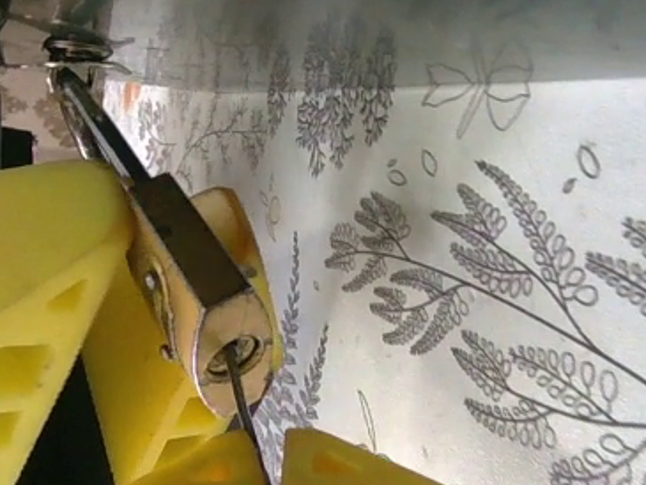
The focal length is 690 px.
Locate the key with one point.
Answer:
(250, 436)

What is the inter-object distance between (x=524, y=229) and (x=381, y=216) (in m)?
0.039

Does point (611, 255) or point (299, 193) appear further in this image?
point (299, 193)

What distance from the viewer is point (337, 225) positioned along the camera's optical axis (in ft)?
0.485

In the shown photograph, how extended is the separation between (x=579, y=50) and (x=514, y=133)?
2.4 centimetres

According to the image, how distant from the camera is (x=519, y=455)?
3.75 inches

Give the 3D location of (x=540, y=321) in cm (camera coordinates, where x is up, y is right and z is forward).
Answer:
(-1.0, 2.8, 9.3)

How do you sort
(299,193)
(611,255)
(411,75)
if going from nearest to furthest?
(611,255) → (411,75) → (299,193)

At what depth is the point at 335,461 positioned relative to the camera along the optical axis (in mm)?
83

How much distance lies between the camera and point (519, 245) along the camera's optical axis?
9.7cm

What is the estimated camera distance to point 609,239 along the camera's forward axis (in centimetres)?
8.3

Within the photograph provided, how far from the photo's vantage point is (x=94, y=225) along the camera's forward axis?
0.315ft

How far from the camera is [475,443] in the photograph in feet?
0.340

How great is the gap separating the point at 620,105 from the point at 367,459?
0.050 metres

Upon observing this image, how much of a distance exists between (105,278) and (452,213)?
0.177 feet

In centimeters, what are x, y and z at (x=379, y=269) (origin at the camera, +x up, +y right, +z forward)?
(-0.5, 1.0, 13.1)

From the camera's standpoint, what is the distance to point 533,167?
95 millimetres
